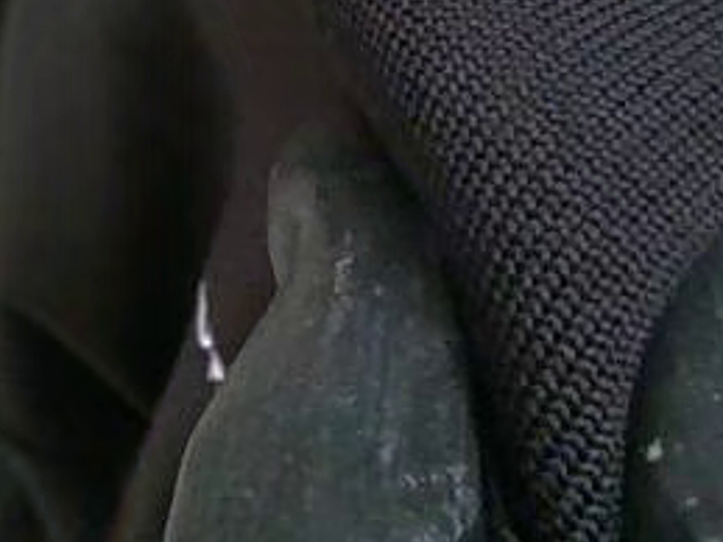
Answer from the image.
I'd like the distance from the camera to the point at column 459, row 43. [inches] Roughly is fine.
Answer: 3 inches
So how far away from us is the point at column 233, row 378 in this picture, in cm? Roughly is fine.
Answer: 7 centimeters
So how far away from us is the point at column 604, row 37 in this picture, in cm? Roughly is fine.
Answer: 7 centimeters
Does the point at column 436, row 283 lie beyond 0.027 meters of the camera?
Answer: yes
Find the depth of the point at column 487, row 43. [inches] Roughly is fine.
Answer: 3 inches
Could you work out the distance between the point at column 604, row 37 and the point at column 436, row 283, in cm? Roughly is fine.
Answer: 2 centimeters
